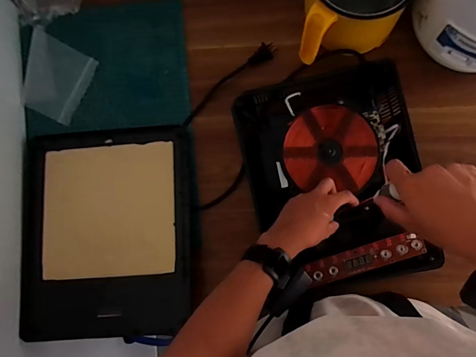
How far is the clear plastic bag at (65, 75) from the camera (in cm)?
61.3
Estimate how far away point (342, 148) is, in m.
0.540
